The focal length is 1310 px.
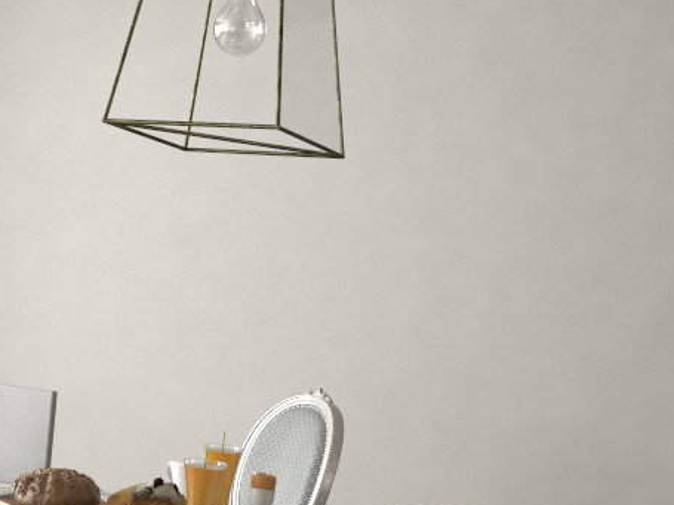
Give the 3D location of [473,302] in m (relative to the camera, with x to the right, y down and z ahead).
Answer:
(0.48, 0.18, 4.78)

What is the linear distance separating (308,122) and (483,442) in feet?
9.20

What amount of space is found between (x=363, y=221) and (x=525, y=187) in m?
0.60

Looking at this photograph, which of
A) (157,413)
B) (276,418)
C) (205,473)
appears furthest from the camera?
(157,413)

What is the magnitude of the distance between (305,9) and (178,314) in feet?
10.3

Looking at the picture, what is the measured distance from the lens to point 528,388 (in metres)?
4.69

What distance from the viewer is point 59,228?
17.6ft

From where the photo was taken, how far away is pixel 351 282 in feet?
16.2

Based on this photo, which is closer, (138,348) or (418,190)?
(418,190)

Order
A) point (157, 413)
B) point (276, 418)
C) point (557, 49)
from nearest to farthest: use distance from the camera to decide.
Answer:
point (276, 418) → point (557, 49) → point (157, 413)

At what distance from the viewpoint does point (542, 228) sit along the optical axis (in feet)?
15.5

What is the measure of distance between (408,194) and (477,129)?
0.34 meters

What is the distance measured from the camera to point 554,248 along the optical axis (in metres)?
4.71

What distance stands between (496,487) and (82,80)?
2.33 metres

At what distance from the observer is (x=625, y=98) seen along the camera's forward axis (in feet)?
15.3

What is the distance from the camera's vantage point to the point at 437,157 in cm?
487

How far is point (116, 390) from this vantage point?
206 inches

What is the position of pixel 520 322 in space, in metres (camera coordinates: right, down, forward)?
(0.64, 0.25, 4.72)

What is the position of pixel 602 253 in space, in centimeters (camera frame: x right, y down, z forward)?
(90, 1, 465)

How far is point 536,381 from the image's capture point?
184 inches

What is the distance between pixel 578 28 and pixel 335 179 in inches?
39.2

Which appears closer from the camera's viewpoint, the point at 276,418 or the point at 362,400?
the point at 276,418

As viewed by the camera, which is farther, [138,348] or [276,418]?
[138,348]
